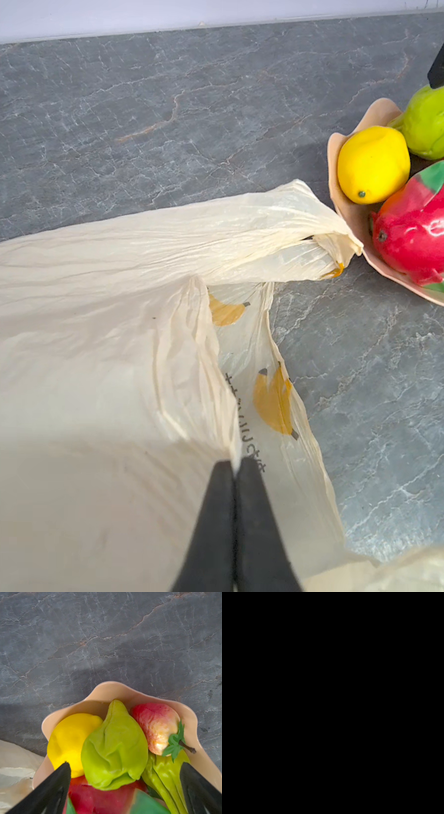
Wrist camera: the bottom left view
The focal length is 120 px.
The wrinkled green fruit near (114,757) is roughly 5.5 cm across.
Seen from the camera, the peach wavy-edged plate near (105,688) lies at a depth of 15.3 cm.
